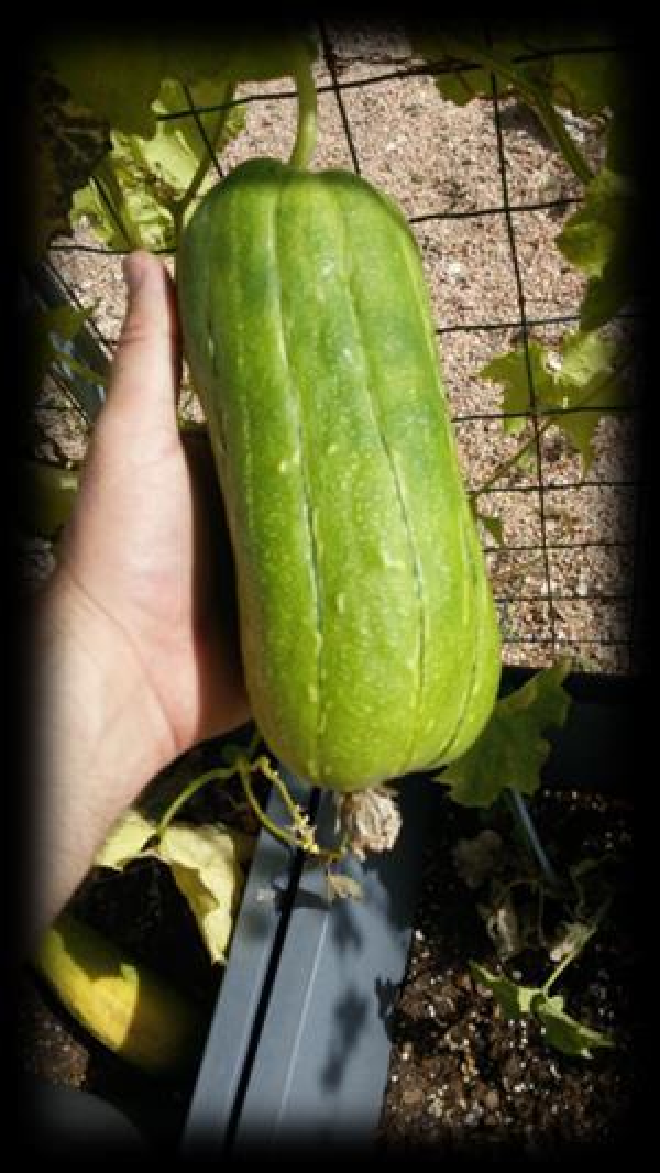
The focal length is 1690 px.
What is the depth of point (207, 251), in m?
0.52
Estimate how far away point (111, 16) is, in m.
0.52
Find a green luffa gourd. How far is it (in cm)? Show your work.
Position in the image: (337, 476)
Edge pixels: (271, 159), (394, 775)
Span in pixels = sqrt((394 - 271)^2 + (775 - 159)^2) = 628 px
Physical span: about 19.0 cm
Depth = focal length * physical span / span in pixels = 1690 * 19.0 / 628 = 51.1 cm
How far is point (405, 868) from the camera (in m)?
0.73
